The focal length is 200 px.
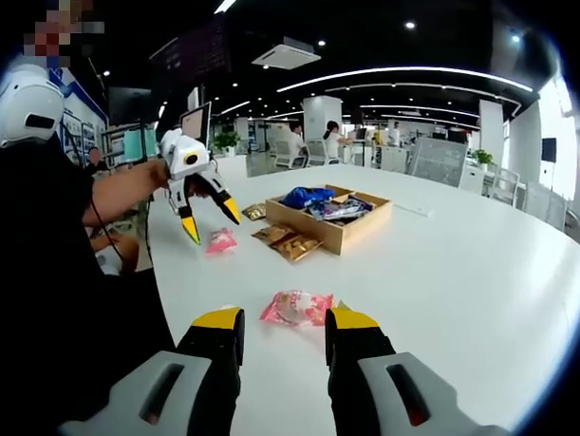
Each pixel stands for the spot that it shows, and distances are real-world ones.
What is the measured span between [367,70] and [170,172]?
14.551ft

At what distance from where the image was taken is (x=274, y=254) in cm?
31.3

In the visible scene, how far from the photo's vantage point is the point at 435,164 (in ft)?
3.404

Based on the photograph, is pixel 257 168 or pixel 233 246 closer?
pixel 233 246

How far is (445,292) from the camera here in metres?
0.193

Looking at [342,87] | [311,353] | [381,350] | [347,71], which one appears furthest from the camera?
[342,87]

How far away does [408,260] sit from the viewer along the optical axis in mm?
270

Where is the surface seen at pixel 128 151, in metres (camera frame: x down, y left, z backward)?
(-0.535, 1.287, -1.143)

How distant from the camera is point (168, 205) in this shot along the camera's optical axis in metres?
0.573

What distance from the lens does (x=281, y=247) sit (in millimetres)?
316

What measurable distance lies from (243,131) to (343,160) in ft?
10.664

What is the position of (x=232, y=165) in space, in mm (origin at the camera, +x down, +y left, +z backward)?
(-592, 653, -2140)

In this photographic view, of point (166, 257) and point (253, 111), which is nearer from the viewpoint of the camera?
point (166, 257)

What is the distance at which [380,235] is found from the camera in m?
0.356

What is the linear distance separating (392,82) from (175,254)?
5633 millimetres

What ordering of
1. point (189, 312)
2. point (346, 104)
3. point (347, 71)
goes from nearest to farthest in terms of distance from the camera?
point (189, 312)
point (347, 71)
point (346, 104)

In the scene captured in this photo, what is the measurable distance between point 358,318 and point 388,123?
6490mm

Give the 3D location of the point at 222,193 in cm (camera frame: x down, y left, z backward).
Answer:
(-4.5, 12.1, -34.4)

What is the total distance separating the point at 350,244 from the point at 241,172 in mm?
2112

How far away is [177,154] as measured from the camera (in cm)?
27.6

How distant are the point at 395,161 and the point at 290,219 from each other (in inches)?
218.93

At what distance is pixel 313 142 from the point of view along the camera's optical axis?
10.396ft

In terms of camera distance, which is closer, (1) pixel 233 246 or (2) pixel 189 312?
(2) pixel 189 312
